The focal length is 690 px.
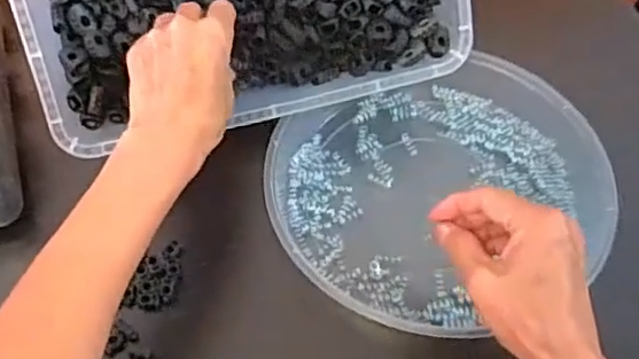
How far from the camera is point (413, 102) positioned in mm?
557

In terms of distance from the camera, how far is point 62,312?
319mm

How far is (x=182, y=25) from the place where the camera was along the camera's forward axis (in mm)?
421

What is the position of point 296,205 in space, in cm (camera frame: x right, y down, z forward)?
(-1.7, 2.0, 50.5)

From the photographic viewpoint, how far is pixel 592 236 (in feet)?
1.571

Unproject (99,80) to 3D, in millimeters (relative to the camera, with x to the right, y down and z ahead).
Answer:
(-154, -69, 473)

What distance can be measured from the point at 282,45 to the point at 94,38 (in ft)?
0.434

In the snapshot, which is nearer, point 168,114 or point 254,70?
point 168,114

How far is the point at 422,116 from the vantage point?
551 millimetres

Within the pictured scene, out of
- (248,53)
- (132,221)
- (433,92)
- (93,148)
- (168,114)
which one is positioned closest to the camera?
(132,221)

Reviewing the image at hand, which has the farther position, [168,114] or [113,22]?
[113,22]

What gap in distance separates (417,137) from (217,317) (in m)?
0.210

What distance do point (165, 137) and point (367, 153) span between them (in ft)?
0.606

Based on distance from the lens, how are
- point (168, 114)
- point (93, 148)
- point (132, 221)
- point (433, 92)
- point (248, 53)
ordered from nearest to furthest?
point (132, 221), point (168, 114), point (93, 148), point (248, 53), point (433, 92)

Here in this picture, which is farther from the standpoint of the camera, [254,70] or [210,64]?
[254,70]

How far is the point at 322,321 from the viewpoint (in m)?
0.537

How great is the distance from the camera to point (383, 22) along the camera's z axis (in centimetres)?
48.7

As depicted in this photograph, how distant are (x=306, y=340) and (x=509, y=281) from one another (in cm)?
21.2

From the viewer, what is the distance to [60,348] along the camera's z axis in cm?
31.4

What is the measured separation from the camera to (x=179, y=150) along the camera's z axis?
0.397 m

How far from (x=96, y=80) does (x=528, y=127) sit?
1.064 ft

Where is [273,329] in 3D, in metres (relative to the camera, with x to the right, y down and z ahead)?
(-0.036, 0.119, 0.535)

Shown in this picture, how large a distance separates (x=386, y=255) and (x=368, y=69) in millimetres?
132
